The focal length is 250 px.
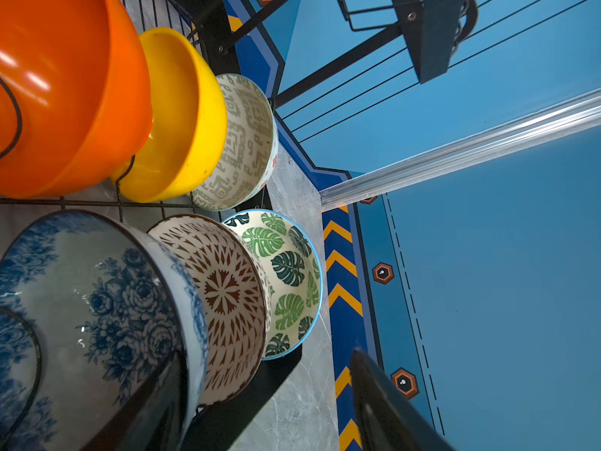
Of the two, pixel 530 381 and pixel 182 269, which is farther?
pixel 530 381

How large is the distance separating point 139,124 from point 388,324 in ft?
1.822

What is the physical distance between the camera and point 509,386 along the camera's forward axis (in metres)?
0.442

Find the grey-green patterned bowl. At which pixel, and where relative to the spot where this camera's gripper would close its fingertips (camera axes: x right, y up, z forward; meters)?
(247, 144), offset (-0.047, 0.132, 0.174)

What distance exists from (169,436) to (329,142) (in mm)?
574

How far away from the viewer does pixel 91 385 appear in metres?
0.130

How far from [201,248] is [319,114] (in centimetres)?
42.0

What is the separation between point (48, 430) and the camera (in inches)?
4.42

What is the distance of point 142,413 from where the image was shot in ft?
0.201

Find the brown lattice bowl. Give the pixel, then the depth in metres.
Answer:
(224, 288), 0.196 metres

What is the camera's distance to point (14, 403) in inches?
4.31

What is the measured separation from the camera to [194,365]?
0.285 ft

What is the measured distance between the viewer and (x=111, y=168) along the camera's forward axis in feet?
0.392

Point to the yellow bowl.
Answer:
(181, 113)

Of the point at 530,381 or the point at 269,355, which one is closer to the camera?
the point at 269,355

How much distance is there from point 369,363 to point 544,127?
0.675 metres

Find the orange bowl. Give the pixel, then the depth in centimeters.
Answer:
(44,102), 13.0 centimeters

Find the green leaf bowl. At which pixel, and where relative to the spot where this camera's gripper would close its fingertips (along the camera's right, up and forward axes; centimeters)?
(287,273), offset (-0.4, 0.2, 16.8)

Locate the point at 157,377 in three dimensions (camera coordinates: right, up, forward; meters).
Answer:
(-0.045, -0.044, 0.074)

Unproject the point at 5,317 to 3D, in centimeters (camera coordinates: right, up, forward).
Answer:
(-15.0, -4.4, 11.0)

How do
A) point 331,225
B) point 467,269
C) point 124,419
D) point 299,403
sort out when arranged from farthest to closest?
point 331,225
point 467,269
point 299,403
point 124,419

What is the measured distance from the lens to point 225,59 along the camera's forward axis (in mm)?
299

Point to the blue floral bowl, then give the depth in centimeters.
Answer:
(91, 304), 13.4 centimeters
